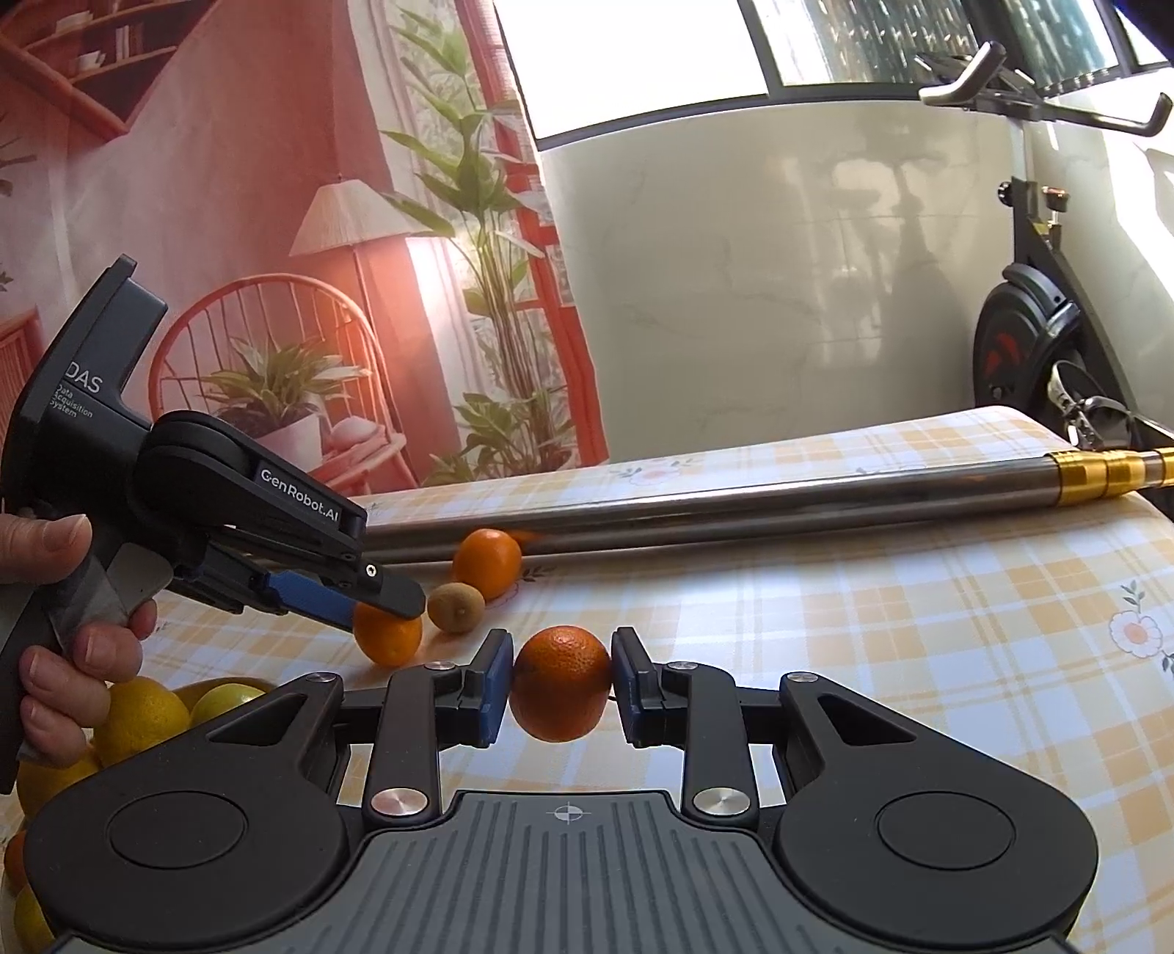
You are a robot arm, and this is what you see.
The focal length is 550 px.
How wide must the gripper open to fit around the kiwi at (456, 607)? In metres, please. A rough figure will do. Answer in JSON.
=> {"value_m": 0.03}
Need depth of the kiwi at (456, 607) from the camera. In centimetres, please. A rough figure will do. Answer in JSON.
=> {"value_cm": 26}
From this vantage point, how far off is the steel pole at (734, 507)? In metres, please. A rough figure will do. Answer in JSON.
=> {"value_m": 0.27}
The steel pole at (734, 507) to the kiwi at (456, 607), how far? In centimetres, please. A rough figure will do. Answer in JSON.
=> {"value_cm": 15}
